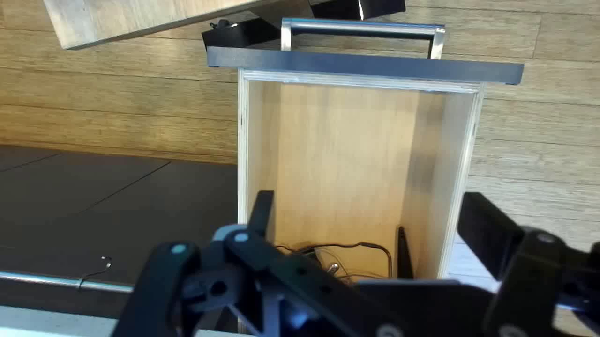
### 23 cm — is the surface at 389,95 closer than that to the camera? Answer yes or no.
no

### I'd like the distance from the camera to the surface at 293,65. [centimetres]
About 38 cm from the camera.

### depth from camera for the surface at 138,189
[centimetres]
The camera is 104 cm from the surface at 138,189.

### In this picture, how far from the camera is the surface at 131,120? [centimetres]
That's 140 cm.

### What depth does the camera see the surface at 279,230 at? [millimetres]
Its depth is about 528 mm.

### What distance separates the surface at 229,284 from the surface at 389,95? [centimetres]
Around 39 cm, point to point.

